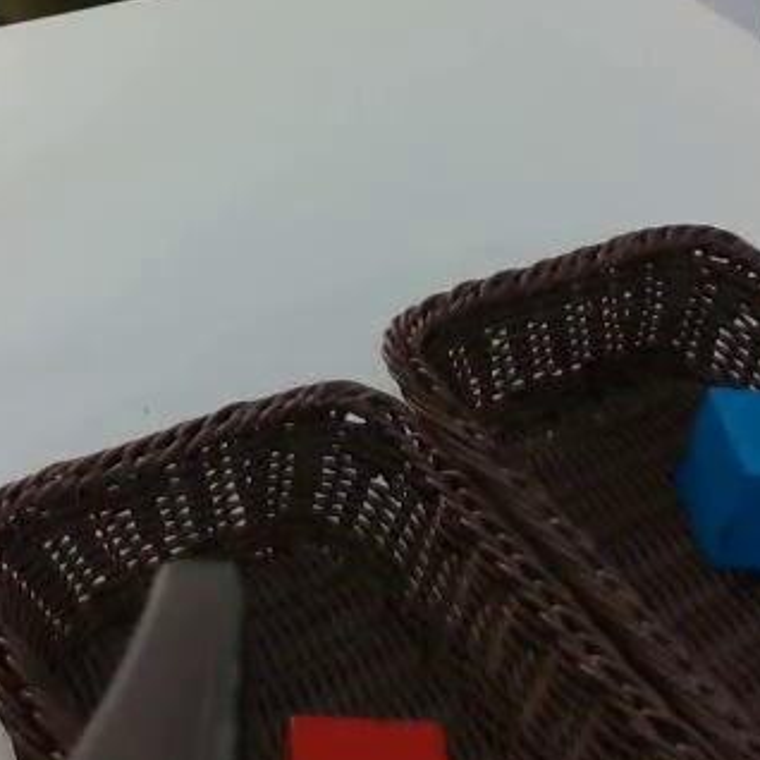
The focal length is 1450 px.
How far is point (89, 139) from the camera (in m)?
0.829
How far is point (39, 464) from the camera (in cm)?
63.1
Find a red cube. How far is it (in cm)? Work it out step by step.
Position in the image: (369, 758)
Opposite edges: (287, 754), (445, 754)
Size in pixels = 445 - 287 = 158 px
Physical size ≈ 4.9 cm
Depth = focal length · physical size / size in pixels = 1450 · 4.9 / 158 = 45.0 cm
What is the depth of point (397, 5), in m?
0.965
